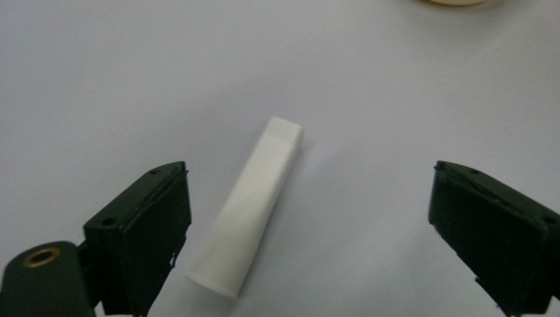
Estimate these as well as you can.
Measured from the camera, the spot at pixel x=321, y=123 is 177 mm away.
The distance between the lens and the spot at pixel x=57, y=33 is 214 mm.
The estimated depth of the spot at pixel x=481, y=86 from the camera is 188 mm.
